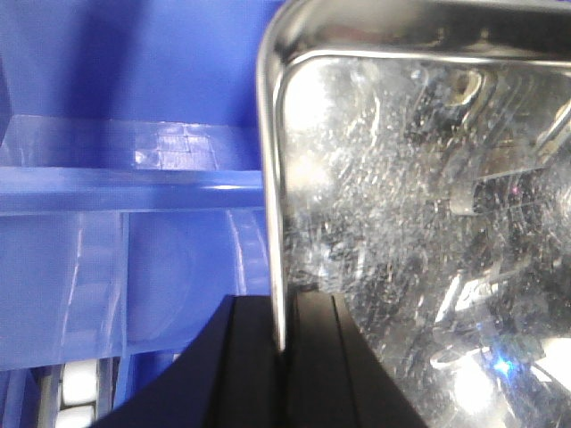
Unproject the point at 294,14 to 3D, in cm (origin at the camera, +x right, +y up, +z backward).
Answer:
(0.6, 5.6, -13.6)

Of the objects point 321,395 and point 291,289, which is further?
point 291,289

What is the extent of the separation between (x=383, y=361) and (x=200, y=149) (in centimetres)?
38.7

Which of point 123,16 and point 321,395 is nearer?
point 321,395

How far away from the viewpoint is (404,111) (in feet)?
0.52

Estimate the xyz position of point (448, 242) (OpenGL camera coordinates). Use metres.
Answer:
(0.065, -0.018, -0.165)

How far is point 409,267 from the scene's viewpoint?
0.521 ft

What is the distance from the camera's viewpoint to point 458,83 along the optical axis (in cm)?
16.3

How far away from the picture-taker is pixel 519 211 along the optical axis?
17.9 centimetres

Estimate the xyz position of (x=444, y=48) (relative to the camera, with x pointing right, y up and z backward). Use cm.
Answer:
(6.0, 5.2, -15.6)

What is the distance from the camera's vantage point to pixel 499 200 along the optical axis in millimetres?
175

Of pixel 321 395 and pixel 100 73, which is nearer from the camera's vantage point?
pixel 321 395

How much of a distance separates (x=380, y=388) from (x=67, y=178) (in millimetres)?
184

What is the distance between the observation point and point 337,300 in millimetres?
107

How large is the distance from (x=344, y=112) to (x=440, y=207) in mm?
52

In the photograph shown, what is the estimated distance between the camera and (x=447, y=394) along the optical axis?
0.17m

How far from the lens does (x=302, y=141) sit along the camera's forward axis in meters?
0.14

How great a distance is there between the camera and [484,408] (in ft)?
0.57

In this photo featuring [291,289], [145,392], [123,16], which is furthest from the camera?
[123,16]

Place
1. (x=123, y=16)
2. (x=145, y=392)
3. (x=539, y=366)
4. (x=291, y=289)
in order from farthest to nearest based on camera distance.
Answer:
(x=123, y=16) → (x=539, y=366) → (x=291, y=289) → (x=145, y=392)

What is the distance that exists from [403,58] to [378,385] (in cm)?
11.5

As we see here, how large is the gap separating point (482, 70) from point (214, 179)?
0.462ft
